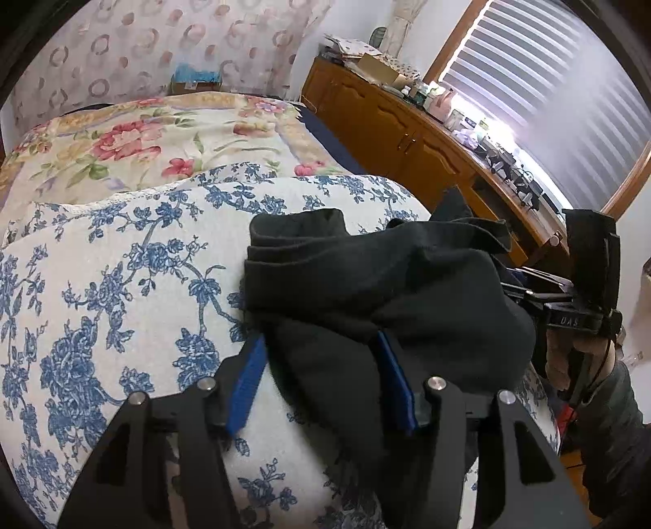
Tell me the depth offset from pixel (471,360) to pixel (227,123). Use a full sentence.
The extra depth of pixel (227,123) over pixel (471,360) is 25.7 inches.
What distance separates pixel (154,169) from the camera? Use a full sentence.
Pixel (154,169) appears at a camera distance of 20.4 inches.
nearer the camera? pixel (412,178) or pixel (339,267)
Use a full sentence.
Checking pixel (412,178) against pixel (339,267), the one with less depth is pixel (339,267).
